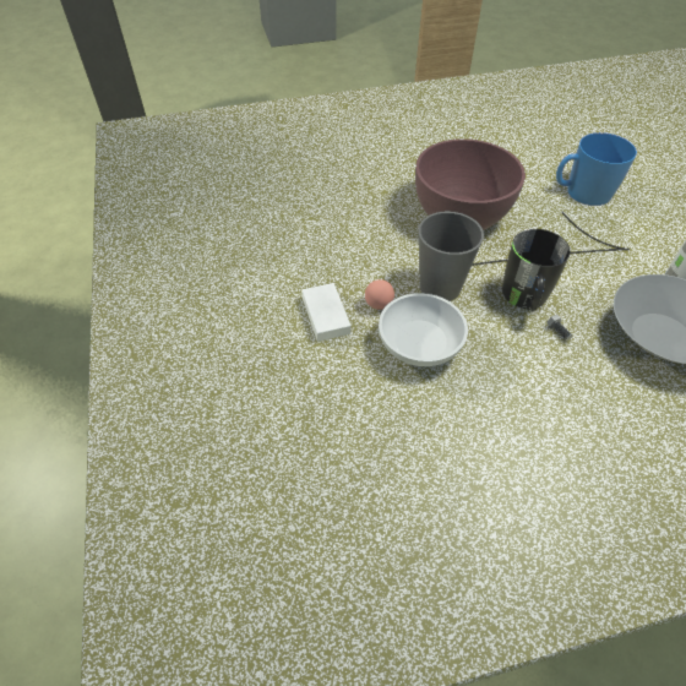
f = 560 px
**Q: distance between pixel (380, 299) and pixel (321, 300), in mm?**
roughly 85 millimeters

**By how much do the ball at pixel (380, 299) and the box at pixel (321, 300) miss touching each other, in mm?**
roughly 35 millimeters

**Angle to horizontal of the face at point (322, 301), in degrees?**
roughly 0°

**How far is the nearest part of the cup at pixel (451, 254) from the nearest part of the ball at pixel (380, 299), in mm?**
roughly 45 millimeters

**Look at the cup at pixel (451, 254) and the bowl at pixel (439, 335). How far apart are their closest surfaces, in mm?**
roughly 20 millimeters

